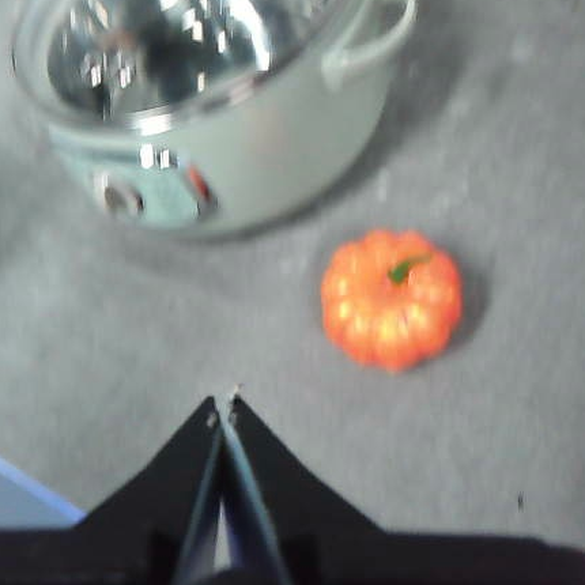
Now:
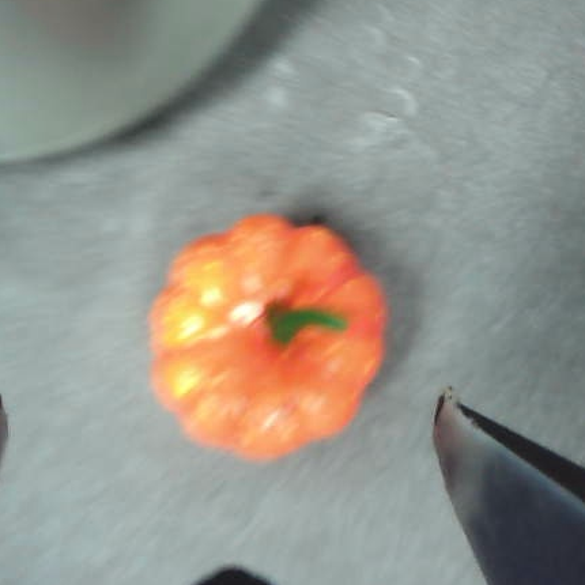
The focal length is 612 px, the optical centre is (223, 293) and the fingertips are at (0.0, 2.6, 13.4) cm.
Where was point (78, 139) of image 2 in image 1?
[270, 211]
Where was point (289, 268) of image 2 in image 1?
[397, 250]
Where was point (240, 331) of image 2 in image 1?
[371, 282]
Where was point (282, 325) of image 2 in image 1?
[395, 275]
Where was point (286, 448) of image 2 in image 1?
[405, 349]
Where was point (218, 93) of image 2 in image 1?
[345, 193]
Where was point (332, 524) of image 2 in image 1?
[442, 419]
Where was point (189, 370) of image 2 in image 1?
[345, 305]
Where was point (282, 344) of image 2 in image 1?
[397, 285]
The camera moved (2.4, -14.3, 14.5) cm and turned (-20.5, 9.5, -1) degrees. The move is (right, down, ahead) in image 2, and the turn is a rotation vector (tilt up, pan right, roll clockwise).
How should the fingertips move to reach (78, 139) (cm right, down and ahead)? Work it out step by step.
Match in image 1: (270, 211)
Lens distortion: small
With the camera's turn undone = (270, 211) rotated by (20.5, -9.5, 1) degrees = (170, -35)
Parallax in y = -35 − 139 = -174 px
Pixels from centre = -35 − 293 = -328 px
Depth = (focal length × move down − pixels from centre × move ahead) / parallax = (612 × (-14.3) − (-328) × 14.5) / (-174) = (-8751.6 − (-4756)) / (-174) = -3995.6 / (-174) = 23.0 cm
Right of the camera = (x − centre x) × depth / focal length = (78 − 223) × 23.0 / 612 = -5.4 cm
Down from the camera = (y − centre y) × depth / focal length = (139 − 293) × 23.0 / 612 = -5.8 cm
Offset = (right, down, depth) − fingertips = (-5.4, -5.8, 23.0) − (0.0, 2.6, 13.4) = (-5.4, -8.4, 9.6) cm
Would closing now pinch that exact spot? no
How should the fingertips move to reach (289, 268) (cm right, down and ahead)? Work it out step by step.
Match in image 1: (397, 250)
Lens distortion: small
With the camera's turn undone = (397, 250) rotated by (20.5, -9.5, 1) degrees = (304, 22)
Parallax in y = 22 − 268 = -246 px
Pixels from centre = 22 − 293 = -271 px
Depth = (focal length × move down − pixels from centre × move ahead) / parallax = (612 × (-14.3) − (-271) × 14.5) / (-246) = (-8751.6 − (-3929.5)) / (-246) = -4822.1 / (-246) = 19.6 cm
Right of the camera = (x − centre x) × depth / focal length = (289 − 223) × 19.6 / 612 = 2.1 cm
Down from the camera = (y − centre y) × depth / focal length = (268 − 293) × 19.6 / 612 = -0.8 cm
Offset = (right, down, depth) − fingertips = (2.1, -0.8, 19.6) − (0.0, 2.6, 13.4) = (2.1, -3.4, 6.2) cm
Would closing now pinch that exact spot? no
